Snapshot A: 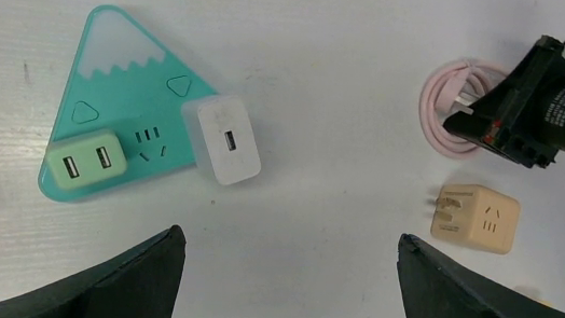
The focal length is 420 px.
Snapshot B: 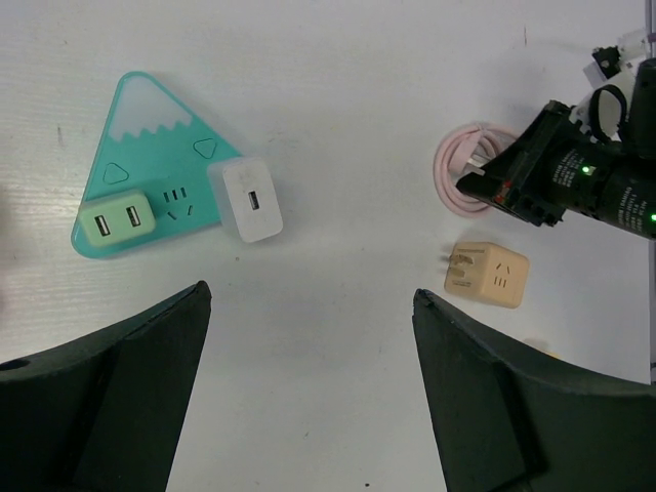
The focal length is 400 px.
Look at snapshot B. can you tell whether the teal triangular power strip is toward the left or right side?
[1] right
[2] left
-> [2] left
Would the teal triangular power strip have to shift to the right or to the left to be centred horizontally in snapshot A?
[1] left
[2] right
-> [2] right
